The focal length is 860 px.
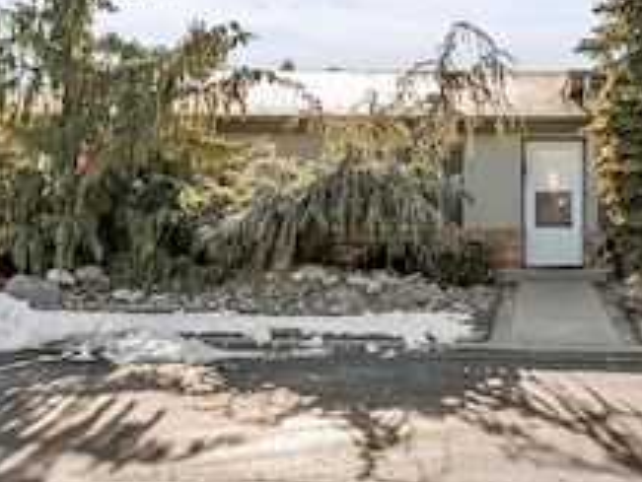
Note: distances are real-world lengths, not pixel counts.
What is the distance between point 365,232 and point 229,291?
186 cm

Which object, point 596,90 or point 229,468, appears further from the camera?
point 596,90

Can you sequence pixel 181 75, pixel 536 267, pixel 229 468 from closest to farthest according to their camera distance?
pixel 229 468
pixel 181 75
pixel 536 267

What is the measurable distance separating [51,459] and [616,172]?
7.26 meters

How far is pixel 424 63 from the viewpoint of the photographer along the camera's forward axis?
482 inches

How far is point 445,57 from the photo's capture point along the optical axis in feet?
39.4

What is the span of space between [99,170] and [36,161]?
115 cm

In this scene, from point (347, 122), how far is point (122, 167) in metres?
2.93

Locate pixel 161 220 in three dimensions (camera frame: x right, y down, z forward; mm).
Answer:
(-1937, -324, 12016)

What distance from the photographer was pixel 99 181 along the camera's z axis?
1219 cm

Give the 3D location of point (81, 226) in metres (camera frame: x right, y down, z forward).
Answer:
(-2.95, -0.26, 12.35)

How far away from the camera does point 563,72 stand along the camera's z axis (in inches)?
640

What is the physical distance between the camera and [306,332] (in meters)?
9.90

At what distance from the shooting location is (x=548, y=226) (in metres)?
13.8

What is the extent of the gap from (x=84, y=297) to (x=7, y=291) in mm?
934

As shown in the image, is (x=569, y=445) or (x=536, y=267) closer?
(x=569, y=445)

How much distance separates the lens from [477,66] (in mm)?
11993

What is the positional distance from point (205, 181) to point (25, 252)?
7.84ft

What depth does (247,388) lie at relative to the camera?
25.8ft

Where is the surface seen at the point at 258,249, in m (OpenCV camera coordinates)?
(-0.72, 0.08, 11.90)

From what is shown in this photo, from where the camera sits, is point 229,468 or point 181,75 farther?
point 181,75

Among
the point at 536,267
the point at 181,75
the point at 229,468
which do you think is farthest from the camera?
the point at 536,267

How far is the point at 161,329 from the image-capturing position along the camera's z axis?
33.7 feet
